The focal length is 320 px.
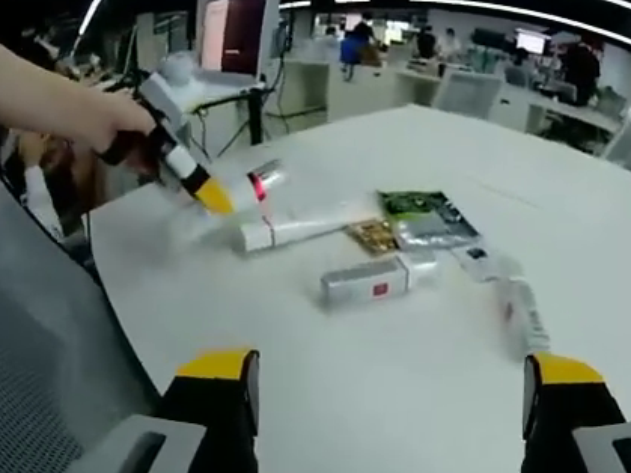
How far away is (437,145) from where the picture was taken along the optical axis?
71.8cm

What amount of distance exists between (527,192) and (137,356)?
657 mm

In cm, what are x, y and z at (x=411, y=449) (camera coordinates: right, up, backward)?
(5.9, -15.5, -18.3)

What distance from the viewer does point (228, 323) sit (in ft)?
0.961

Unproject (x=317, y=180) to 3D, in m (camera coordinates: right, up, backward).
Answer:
(0.002, 0.098, -0.548)

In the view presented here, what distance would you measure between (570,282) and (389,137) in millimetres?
570

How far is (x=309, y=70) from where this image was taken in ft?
11.058

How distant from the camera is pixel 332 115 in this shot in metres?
3.094

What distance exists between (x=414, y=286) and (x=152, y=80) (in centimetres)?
37.3

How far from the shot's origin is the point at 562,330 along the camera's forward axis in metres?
0.244

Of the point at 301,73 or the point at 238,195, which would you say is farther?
the point at 301,73

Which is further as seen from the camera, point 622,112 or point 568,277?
point 622,112

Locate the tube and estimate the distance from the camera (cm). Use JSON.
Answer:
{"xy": [529, 312], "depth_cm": 23.8}

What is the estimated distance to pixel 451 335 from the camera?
10.51 inches

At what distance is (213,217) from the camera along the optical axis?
45.1 centimetres

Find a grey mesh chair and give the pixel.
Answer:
(12, 360)

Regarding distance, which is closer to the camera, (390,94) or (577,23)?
(390,94)

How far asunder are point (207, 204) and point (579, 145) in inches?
133.93

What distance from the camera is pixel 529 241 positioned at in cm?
37.5
